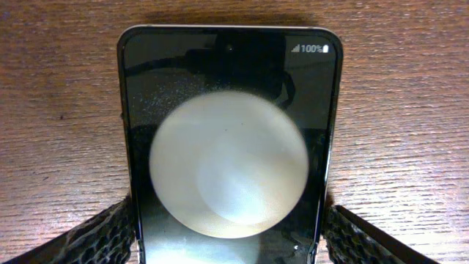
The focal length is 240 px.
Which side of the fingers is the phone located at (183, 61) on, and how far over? Left 1.6 cm
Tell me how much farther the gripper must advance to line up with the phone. 0.8 cm
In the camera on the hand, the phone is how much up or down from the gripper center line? Up 5.9 cm
